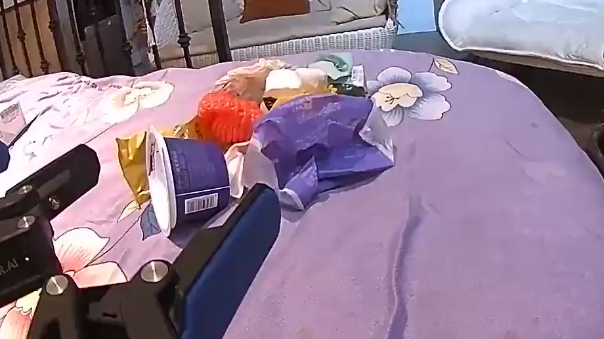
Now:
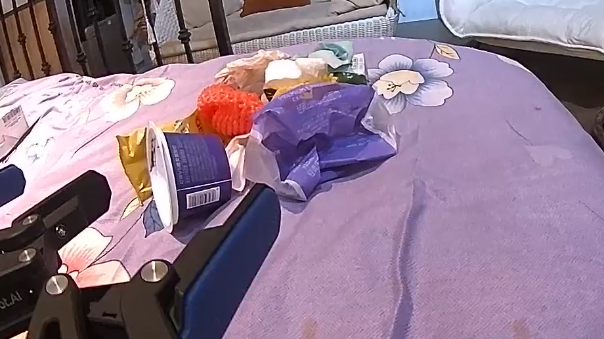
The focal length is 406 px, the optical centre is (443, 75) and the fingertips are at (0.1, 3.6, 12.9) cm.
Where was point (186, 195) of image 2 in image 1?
[185, 200]
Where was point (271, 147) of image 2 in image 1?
[270, 156]
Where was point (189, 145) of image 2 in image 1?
[188, 151]
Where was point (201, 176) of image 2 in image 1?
[200, 182]
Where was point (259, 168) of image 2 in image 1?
[257, 175]
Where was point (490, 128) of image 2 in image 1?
[486, 143]
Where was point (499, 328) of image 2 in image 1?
out of view
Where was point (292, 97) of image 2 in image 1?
[292, 107]
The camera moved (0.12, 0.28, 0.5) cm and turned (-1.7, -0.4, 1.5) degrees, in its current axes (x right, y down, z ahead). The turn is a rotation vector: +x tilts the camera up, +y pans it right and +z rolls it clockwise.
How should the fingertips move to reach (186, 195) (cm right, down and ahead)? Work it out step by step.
Match in image 1: (185, 200)
Lens distortion: too large to triangulate
Depth ≈ 25.0 cm
Right of the camera ≈ -19.3 cm
Down from the camera ≈ 9.0 cm
From the fingertips = (right, down, depth) - fingertips = (-19.3, 9.0, 25.0) - (0.1, 3.6, 12.9) = (-19.4, 5.4, 12.1) cm
Would closing now pinch that exact spot? no
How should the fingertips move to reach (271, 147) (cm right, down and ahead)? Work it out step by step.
Match in image 1: (270, 156)
Lens distortion: too large to triangulate
Depth ≈ 28.6 cm
Right of the camera ≈ -13.2 cm
Down from the camera ≈ 5.5 cm
From the fingertips = (right, down, depth) - fingertips = (-13.2, 5.5, 28.6) - (0.1, 3.6, 12.9) = (-13.3, 1.9, 15.7) cm
Would closing now pinch that exact spot? no
